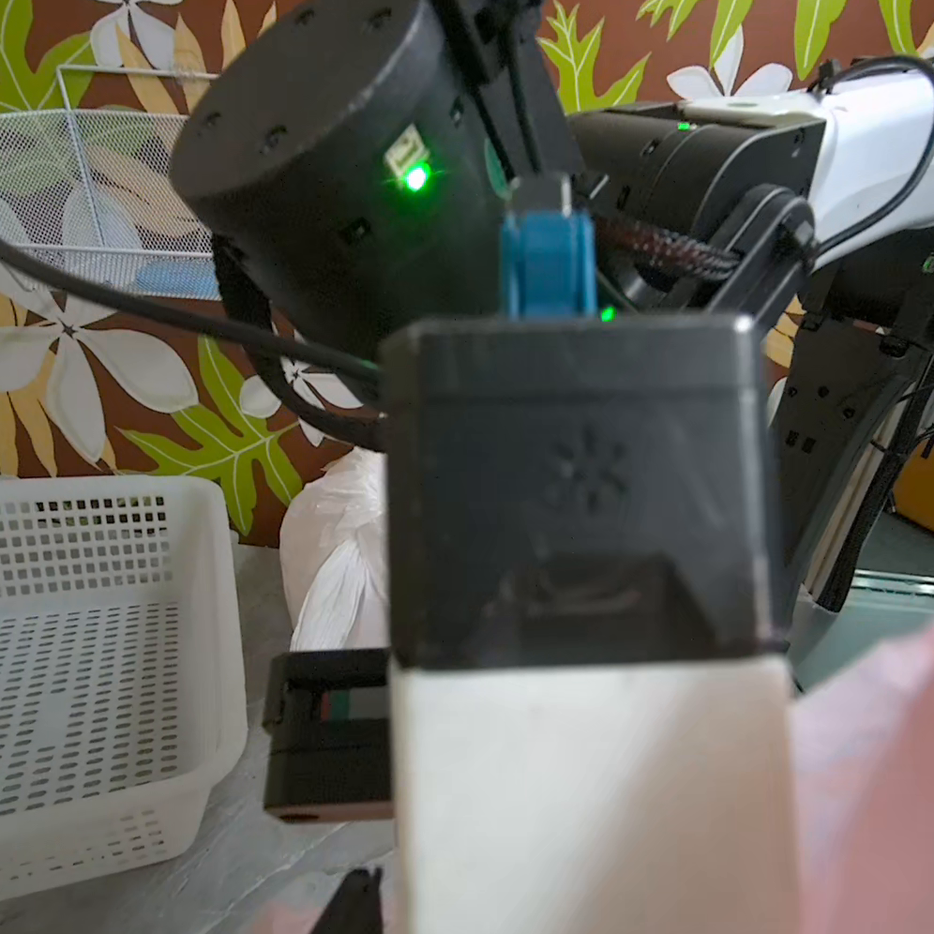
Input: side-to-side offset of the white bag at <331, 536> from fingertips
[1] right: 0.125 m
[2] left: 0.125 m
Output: 2
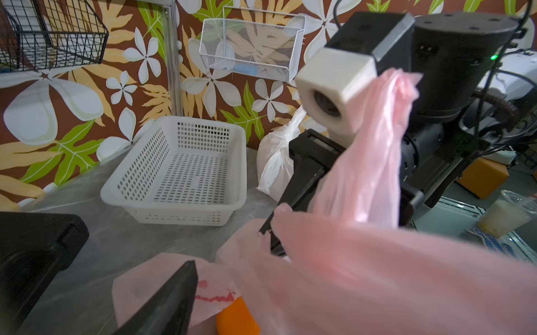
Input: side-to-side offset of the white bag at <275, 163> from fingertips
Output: Right: 0.020 m
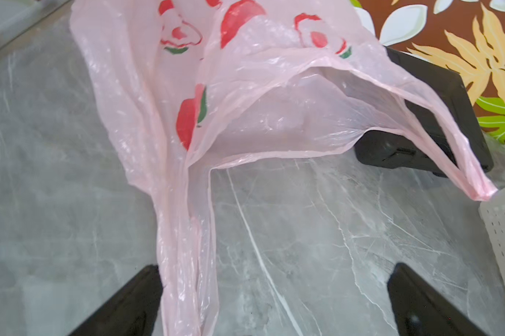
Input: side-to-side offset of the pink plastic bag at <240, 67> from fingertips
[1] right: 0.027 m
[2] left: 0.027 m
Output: 2
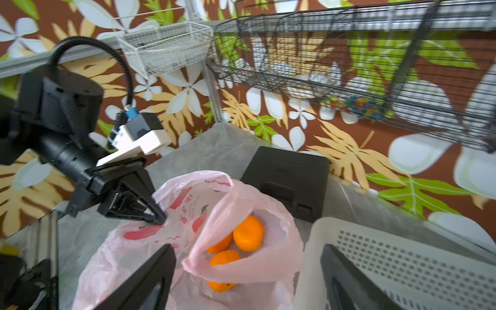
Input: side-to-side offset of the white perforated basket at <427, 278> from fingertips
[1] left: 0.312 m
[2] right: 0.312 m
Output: 2
